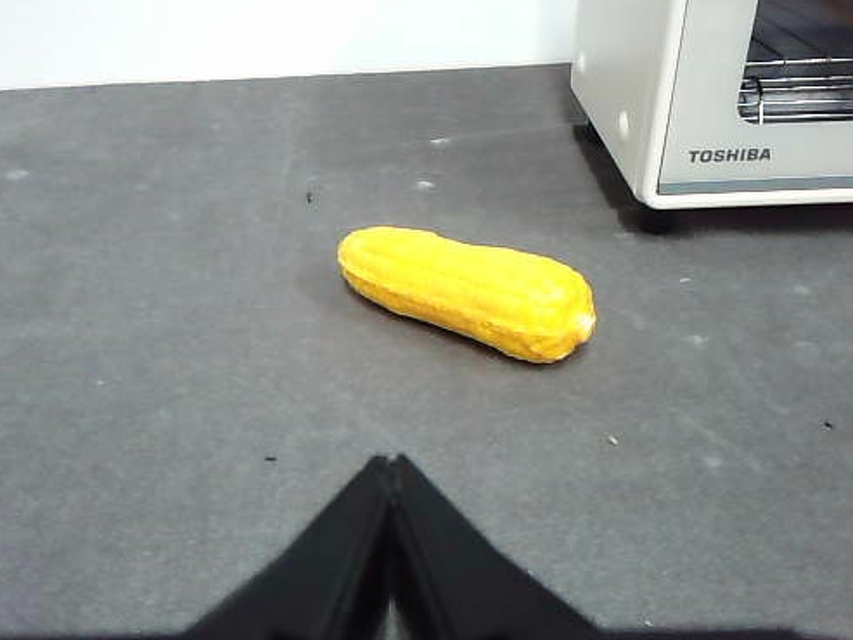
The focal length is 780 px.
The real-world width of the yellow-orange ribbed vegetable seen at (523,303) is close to 39mm.
